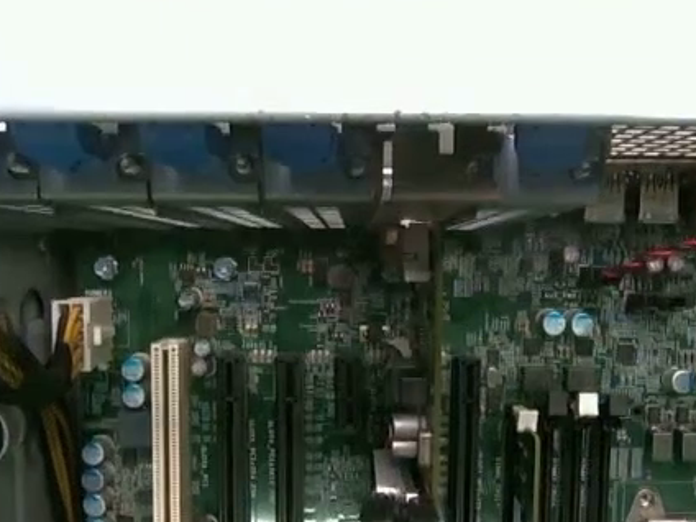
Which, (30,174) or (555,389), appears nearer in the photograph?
(30,174)

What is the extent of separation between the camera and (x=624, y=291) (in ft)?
0.737

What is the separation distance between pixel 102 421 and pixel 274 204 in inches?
5.70

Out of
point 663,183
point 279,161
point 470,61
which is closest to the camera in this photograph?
point 470,61

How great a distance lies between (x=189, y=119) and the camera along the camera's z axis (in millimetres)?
79

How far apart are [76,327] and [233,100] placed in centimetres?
15.0

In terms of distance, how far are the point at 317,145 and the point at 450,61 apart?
0.111 ft

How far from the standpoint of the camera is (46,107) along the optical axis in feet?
0.255

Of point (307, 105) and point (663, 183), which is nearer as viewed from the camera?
point (307, 105)

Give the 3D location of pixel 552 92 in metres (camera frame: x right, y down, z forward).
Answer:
(0.024, -0.020, 0.077)

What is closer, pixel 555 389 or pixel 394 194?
pixel 394 194

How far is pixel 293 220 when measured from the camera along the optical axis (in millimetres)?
174

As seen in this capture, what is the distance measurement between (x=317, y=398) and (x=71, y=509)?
9.3 cm

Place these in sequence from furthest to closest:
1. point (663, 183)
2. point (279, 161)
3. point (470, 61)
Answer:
1. point (663, 183)
2. point (279, 161)
3. point (470, 61)

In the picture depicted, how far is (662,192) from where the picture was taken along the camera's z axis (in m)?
0.209

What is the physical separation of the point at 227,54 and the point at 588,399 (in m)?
0.175

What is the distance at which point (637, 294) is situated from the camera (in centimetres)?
22.3

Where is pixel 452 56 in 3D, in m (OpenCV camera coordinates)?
(0.012, -0.024, 0.077)

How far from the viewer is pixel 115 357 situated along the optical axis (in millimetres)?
228

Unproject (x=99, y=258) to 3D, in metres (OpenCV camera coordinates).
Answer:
(-0.087, -0.001, 0.229)

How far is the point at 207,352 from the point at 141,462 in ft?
0.163

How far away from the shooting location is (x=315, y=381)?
227mm

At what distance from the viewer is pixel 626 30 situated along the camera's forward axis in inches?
3.02
